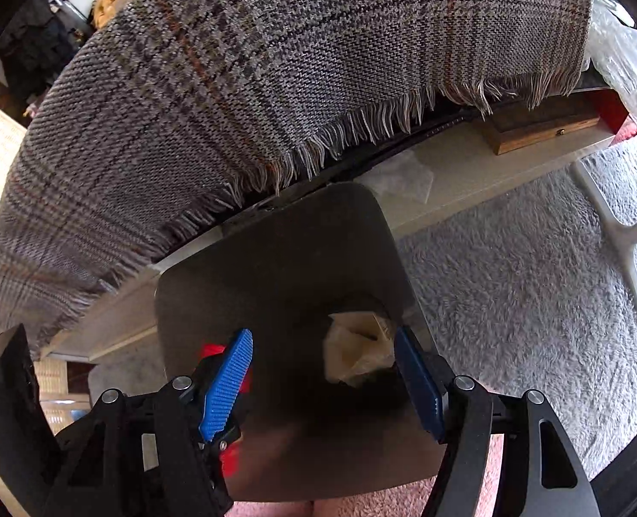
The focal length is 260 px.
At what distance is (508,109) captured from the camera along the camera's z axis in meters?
0.301

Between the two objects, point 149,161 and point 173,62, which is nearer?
point 173,62

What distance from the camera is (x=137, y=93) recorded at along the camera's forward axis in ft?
0.247

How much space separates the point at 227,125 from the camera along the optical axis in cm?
11.1

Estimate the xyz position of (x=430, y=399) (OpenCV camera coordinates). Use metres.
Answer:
(0.036, 0.045, 0.071)

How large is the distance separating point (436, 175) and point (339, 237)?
268mm

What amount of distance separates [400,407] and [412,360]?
5.4 centimetres

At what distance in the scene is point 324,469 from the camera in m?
0.123

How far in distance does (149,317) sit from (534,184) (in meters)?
0.702

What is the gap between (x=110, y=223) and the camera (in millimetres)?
133

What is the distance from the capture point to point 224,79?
0.089 m

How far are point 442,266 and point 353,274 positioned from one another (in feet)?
0.829

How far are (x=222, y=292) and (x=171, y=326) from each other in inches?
2.31

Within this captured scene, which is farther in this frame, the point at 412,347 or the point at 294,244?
the point at 294,244

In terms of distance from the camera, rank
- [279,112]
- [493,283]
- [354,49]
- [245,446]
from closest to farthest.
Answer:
1. [354,49]
2. [279,112]
3. [245,446]
4. [493,283]

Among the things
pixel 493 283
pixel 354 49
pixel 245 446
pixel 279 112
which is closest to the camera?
pixel 354 49

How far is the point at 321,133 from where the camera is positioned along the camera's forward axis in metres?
0.139

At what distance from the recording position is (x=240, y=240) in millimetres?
180

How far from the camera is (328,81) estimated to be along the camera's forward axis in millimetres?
108

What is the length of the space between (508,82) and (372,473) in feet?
0.882

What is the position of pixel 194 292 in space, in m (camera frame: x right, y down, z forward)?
(-0.093, 0.025, 0.181)

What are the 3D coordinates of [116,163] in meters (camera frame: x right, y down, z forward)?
(-0.103, -0.049, 0.100)

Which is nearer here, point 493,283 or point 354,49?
point 354,49
